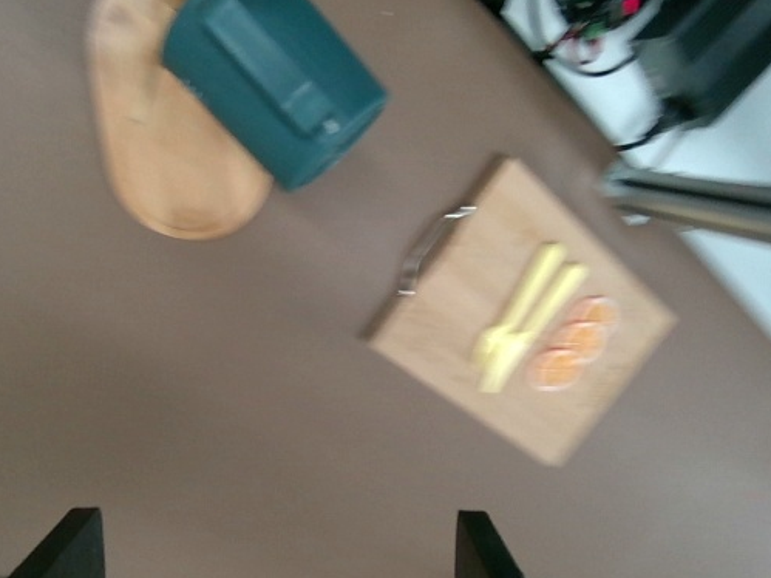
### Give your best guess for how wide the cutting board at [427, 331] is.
24.2 cm

